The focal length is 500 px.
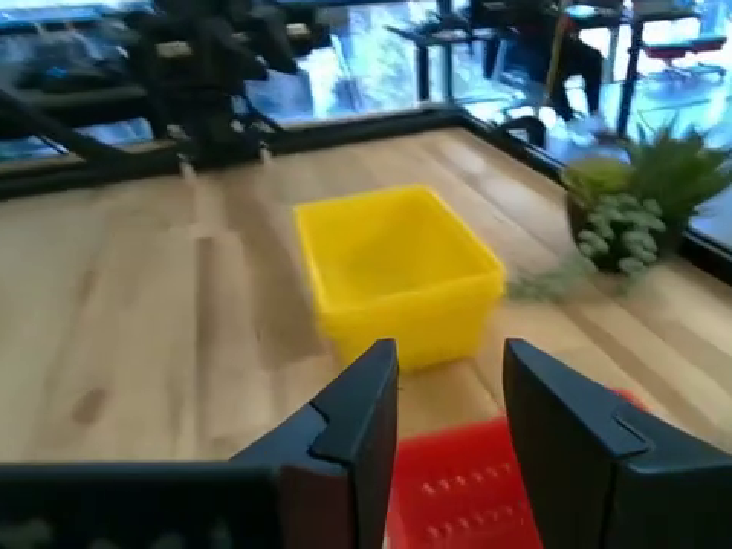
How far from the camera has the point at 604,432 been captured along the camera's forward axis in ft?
0.207

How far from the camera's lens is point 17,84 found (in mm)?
1034

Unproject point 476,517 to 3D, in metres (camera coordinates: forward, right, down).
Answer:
(0.213, 0.048, 0.106)

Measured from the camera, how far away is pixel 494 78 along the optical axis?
11.231 feet

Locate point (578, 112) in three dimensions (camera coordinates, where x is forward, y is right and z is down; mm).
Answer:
(3315, 1467, -1119)

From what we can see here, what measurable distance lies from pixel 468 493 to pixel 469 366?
13.6 centimetres

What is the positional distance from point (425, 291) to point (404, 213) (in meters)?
0.151

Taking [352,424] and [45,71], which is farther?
[45,71]

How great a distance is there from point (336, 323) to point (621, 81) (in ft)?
12.620

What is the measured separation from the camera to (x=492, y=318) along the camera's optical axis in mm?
377

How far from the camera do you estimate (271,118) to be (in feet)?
2.504

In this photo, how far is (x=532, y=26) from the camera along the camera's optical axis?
2.317 metres

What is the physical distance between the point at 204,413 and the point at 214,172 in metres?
0.466

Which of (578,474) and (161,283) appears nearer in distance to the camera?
(578,474)

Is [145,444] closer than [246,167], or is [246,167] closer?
[145,444]

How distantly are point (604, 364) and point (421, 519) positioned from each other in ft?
0.613

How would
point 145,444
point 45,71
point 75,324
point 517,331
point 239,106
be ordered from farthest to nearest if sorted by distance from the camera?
1. point 45,71
2. point 239,106
3. point 75,324
4. point 517,331
5. point 145,444

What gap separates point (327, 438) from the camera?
64mm

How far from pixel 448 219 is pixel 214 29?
32.1cm

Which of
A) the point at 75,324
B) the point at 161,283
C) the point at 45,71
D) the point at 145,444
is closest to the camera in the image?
the point at 145,444

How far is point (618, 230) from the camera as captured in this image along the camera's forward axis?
37.2 cm

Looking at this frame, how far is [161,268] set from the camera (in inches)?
19.41

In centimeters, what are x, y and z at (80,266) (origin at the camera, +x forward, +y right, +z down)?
(51.0, -28.0, -0.7)
